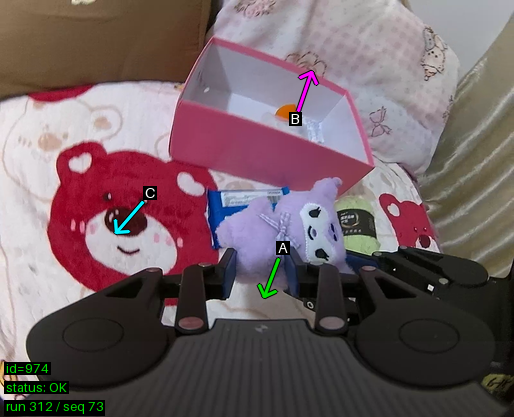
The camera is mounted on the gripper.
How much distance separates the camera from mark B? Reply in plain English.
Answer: In camera coordinates, mark B has a depth of 41.2 cm.
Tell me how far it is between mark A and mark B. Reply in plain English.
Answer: distance from mark A to mark B is roughly 40.0 cm
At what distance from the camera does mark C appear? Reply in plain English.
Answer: From the lens, mark C is about 24.6 cm away.
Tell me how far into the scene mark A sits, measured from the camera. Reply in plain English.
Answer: In this image, the depth of mark A is roughly 27.6 cm.
